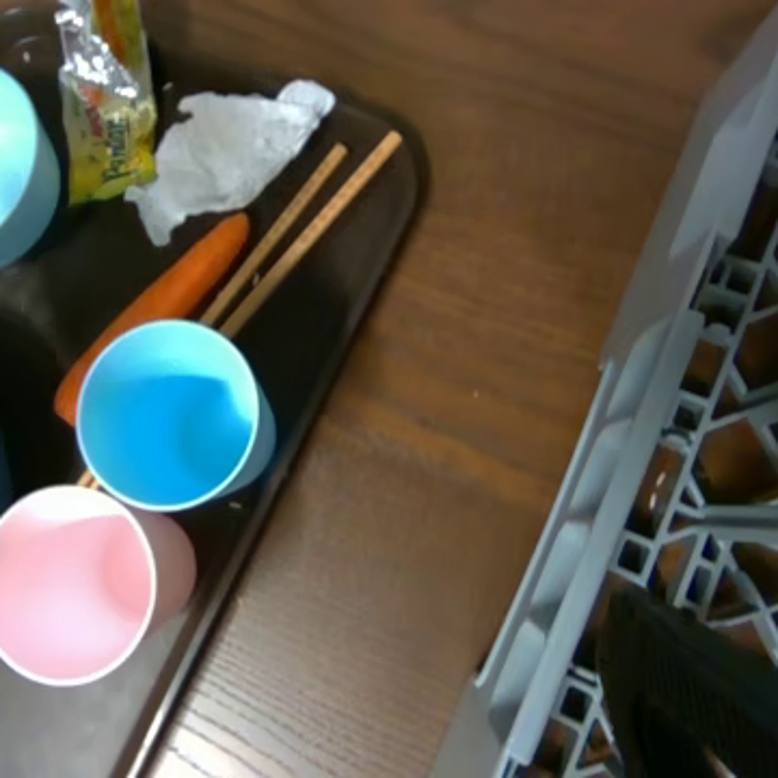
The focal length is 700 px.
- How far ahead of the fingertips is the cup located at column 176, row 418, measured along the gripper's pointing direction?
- Roughly 230 mm.
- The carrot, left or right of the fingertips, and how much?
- 58 mm to the left.
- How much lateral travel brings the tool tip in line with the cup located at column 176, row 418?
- 57 mm to the left.
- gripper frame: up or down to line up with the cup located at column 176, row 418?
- Down.
